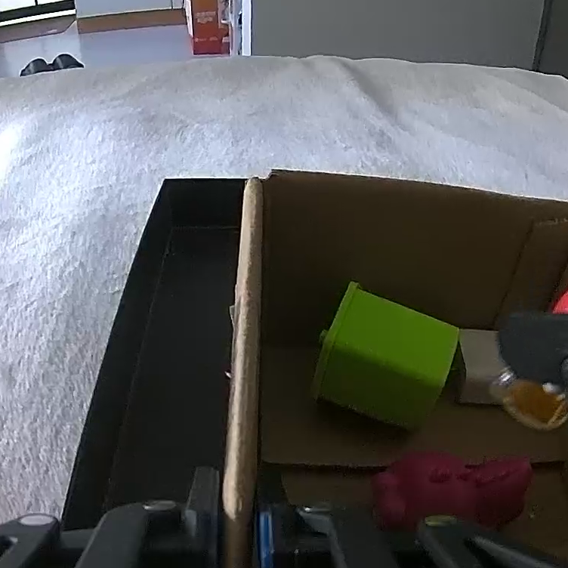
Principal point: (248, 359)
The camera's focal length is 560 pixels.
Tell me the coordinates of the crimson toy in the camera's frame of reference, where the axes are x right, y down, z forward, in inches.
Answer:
(2.7, 1.8, 6.5)
